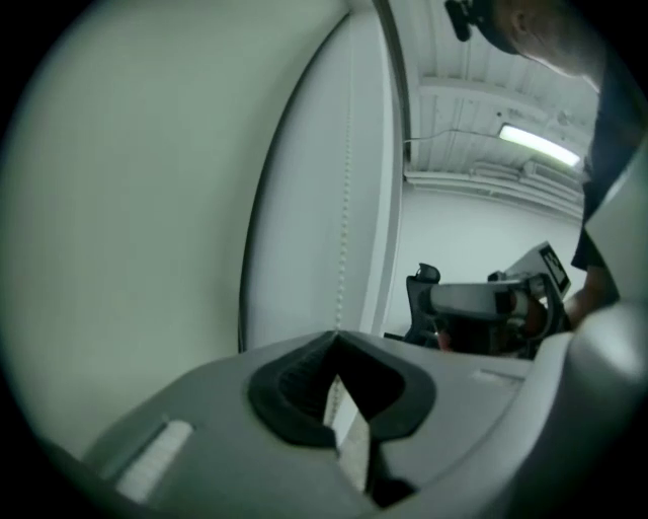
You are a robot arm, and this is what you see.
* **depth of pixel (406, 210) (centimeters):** 217.2
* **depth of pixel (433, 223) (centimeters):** 202.2
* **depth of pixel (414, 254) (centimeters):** 210.6
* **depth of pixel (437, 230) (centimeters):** 199.6
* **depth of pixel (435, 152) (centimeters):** 158.0
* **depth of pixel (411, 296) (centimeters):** 107.2
